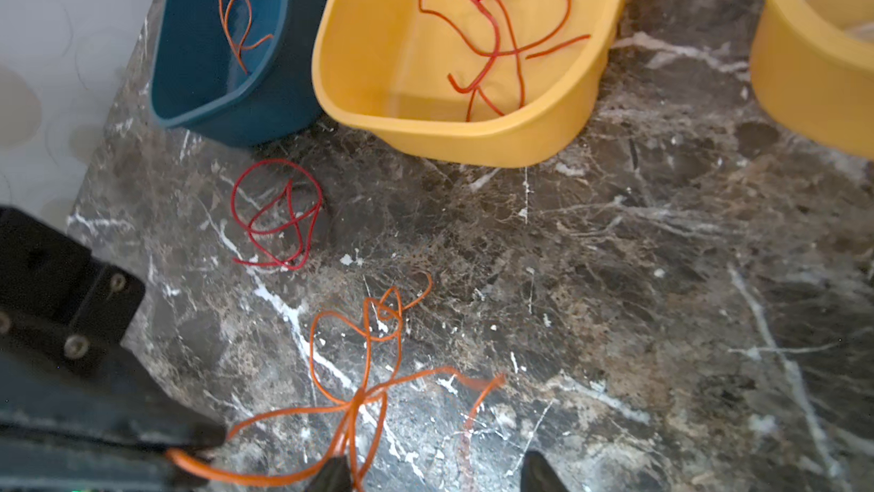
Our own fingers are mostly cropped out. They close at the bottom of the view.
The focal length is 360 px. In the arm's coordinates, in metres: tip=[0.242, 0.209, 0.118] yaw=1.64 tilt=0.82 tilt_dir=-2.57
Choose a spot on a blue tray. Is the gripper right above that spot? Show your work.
Blue tray: pixel (238, 108)
Spot straight below the gripper: (524, 415)
Error right in the image ~ -0.177 m
Error up in the image ~ 0.191 m
Image right, in the arm's axes = (cos(yaw), sin(yaw)) = (cos(1.64), sin(1.64)) = (-0.069, 0.998)
Image up, in the arm's axes = (-sin(yaw), cos(yaw)) = (-0.998, -0.069)
Move = error right * image right + error up * image up = -0.177 * (-0.069, 0.998) + 0.191 * (-0.998, -0.069) = (-0.178, -0.190) m
Target = tip + move = (0.242, 0.209) + (-0.178, -0.190) = (0.064, 0.019) m
Distance to move = sqrt((-0.178)**2 + (-0.190)**2) = 0.260 m
Lined up (within 0.02 m)? 0.260 >= 0.02, so no
